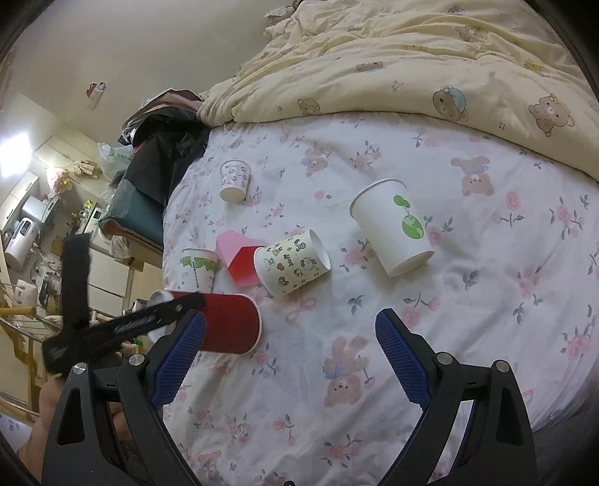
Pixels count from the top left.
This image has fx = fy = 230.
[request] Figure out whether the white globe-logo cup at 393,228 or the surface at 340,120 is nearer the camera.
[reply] white globe-logo cup at 393,228
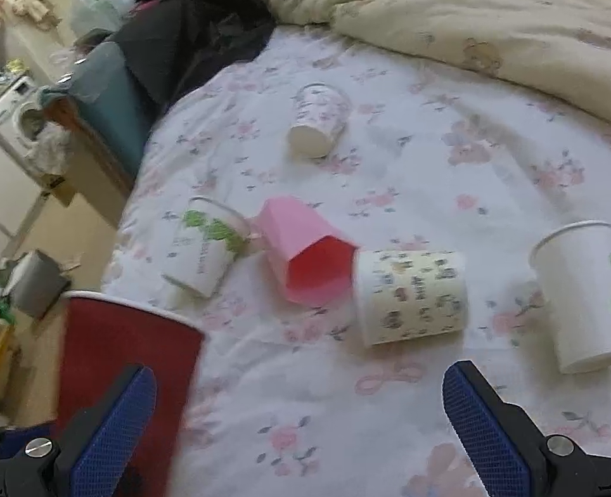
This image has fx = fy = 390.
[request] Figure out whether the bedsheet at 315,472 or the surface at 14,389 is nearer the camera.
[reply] bedsheet at 315,472
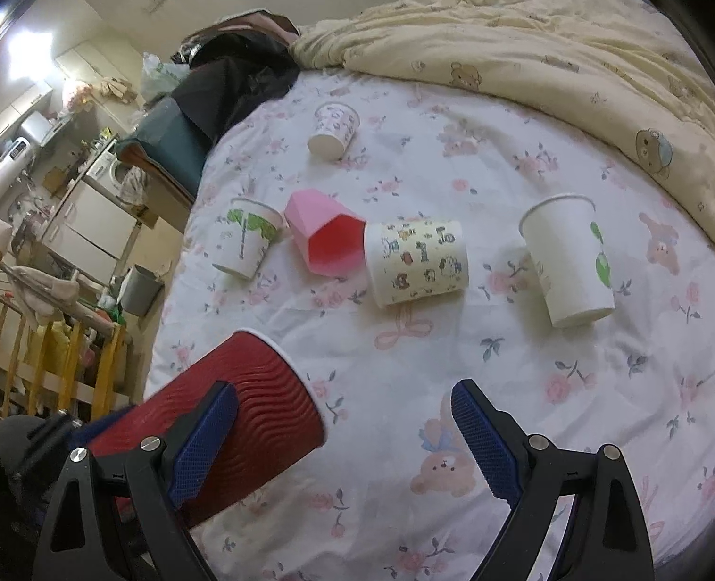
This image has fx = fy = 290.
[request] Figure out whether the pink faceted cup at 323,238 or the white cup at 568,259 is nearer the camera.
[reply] white cup
